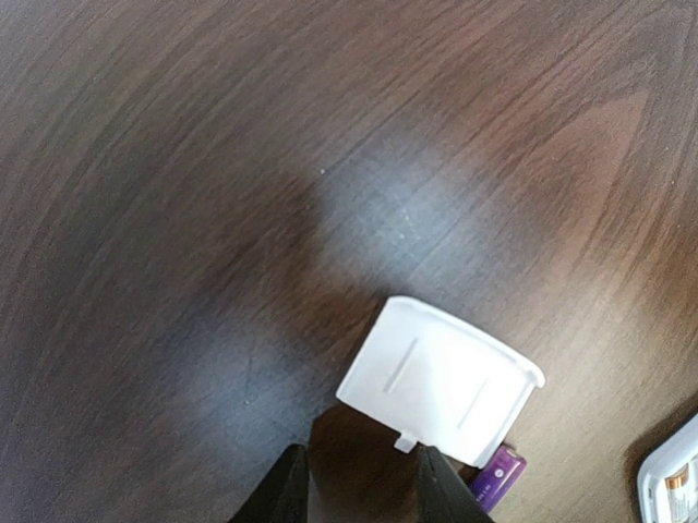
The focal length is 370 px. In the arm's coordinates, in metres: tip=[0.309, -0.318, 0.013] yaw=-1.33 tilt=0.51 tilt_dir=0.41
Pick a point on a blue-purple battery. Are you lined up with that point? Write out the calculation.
Blue-purple battery: pixel (505, 467)
Going straight down, the gripper lands at: (364, 454)
Offset right in the image ≈ 0.043 m
Offset up in the image ≈ -0.004 m
Image right, in the arm's axes = (cos(yaw), sin(yaw)) = (cos(-1.33), sin(-1.33)) = (0.238, -0.971)
Image up, in the arm's axes = (-sin(yaw), cos(yaw)) = (0.971, 0.238)
Move = offset right × image right + offset up × image up = 0.043 × (0.238, -0.971) + (-0.004) × (0.971, 0.238) = (0.006, -0.043) m
New position = tip + move = (0.309, -0.318) + (0.006, -0.043) = (0.315, -0.361) m
Length of the move = √(0.006² + (-0.043)²) = 0.043 m
Lined up (within 0.02 m)? 0.043 ≥ 0.02, so no
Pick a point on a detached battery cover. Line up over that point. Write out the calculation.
Detached battery cover: pixel (430, 376)
Going straight down, the gripper lands at: (364, 454)
Offset right in the image ≈ 0.019 m
Offset up in the image ≈ 0.025 m
Image right, in the arm's axes = (cos(yaw), sin(yaw)) = (cos(-1.33), sin(-1.33)) = (0.238, -0.971)
Image up, in the arm's axes = (-sin(yaw), cos(yaw)) = (0.971, 0.238)
Move = offset right × image right + offset up × image up = 0.019 × (0.238, -0.971) + 0.025 × (0.971, 0.238) = (0.029, -0.012) m
New position = tip + move = (0.309, -0.318) + (0.029, -0.012) = (0.338, -0.330) m
Length of the move = √(0.029² + (-0.012)²) = 0.031 m
Lined up before moving (within 0.02 m)? 0.031 ≥ 0.02, so no
